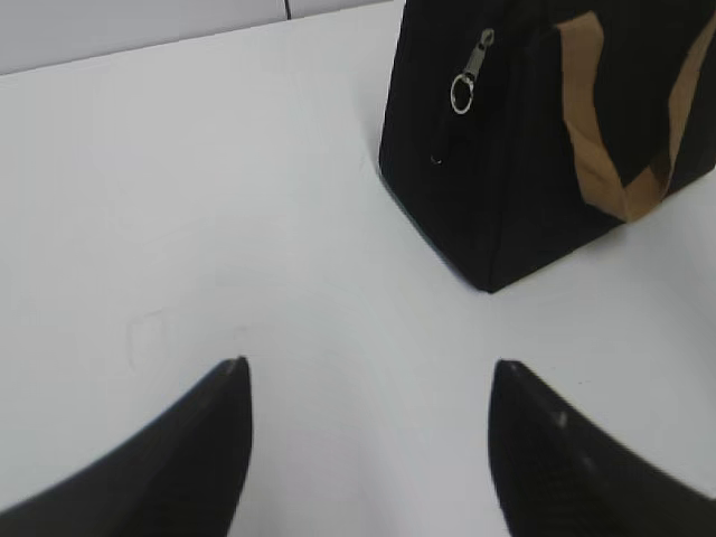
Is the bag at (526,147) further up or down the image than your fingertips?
up

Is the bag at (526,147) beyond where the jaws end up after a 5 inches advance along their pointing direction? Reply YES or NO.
YES

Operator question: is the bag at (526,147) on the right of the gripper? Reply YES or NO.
YES

